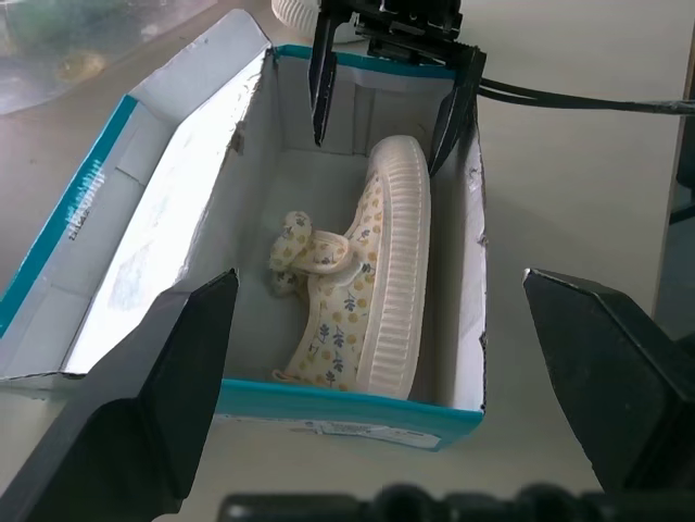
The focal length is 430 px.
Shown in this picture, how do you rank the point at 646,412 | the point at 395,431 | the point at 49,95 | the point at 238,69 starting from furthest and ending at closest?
the point at 49,95 → the point at 238,69 → the point at 395,431 → the point at 646,412

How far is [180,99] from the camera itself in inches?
11.02

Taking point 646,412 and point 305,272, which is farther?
point 305,272

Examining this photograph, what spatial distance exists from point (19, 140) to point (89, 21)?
0.435 ft

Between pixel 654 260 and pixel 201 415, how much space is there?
32.0cm

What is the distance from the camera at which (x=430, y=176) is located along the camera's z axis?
0.786 feet

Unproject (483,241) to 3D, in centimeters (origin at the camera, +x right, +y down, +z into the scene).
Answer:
(5.8, -1.0, 17.9)

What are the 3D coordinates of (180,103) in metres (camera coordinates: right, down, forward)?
(-0.111, -0.108, 0.283)

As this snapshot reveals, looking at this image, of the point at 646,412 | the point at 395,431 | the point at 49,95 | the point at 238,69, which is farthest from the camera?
the point at 49,95

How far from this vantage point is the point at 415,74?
0.797 ft

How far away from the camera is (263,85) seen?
0.787 feet

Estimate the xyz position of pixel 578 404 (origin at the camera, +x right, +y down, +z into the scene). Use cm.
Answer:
(4.3, 2.6, 7.8)

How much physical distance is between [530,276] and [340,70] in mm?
196

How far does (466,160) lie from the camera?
0.740 feet

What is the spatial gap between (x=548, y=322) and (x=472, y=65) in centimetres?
17.8

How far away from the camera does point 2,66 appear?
37.5cm

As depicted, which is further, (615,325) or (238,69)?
(238,69)

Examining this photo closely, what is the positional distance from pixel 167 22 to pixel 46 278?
33.5cm

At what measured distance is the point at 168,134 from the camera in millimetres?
298

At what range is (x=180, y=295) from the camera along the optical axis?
0.255 feet

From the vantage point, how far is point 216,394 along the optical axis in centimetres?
8.5

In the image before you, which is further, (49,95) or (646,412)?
(49,95)

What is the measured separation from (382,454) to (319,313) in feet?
0.272
